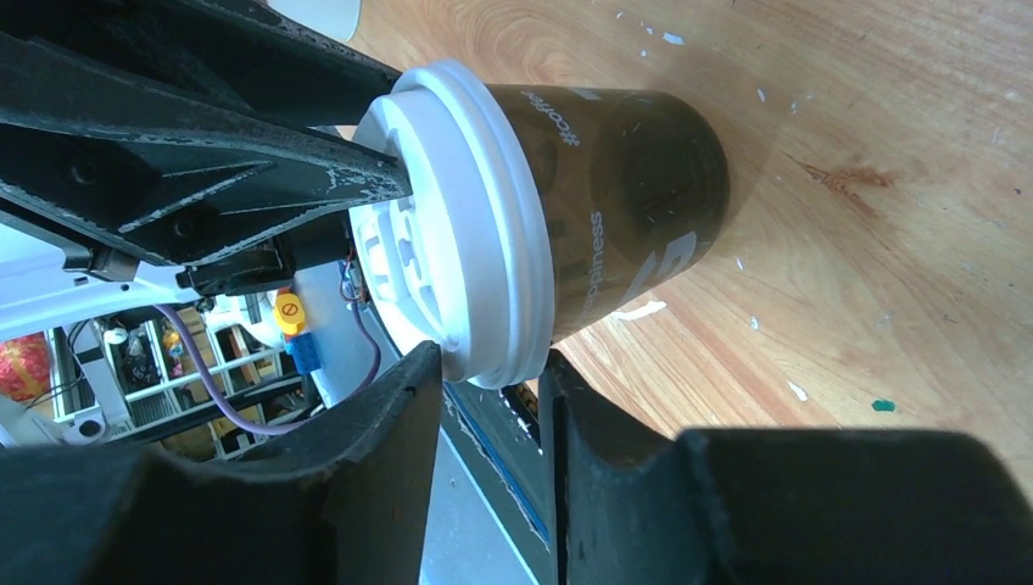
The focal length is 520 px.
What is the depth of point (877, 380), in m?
0.15
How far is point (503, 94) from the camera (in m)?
0.13
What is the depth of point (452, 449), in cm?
45.8
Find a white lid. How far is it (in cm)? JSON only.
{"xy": [450, 243], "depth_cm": 11.2}
